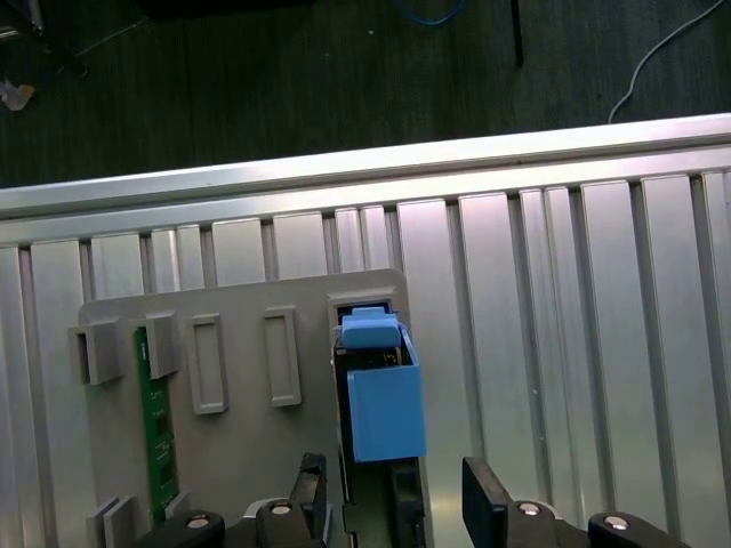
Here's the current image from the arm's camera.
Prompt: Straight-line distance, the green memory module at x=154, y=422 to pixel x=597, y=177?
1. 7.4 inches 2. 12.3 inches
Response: 2. 12.3 inches

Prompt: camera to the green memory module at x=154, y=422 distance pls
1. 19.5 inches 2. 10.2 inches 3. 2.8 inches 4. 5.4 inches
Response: 2. 10.2 inches

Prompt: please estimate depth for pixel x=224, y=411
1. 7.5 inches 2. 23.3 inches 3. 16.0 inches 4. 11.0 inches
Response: 4. 11.0 inches

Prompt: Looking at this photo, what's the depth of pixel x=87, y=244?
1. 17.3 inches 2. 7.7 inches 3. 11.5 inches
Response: 3. 11.5 inches

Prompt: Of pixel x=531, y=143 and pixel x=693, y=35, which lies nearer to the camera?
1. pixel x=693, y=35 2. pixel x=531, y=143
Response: 2. pixel x=531, y=143

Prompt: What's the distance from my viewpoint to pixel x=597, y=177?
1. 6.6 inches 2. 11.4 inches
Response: 2. 11.4 inches

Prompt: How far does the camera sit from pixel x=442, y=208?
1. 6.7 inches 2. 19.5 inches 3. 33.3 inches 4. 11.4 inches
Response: 4. 11.4 inches

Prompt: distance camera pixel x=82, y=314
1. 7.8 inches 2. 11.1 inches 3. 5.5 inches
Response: 2. 11.1 inches

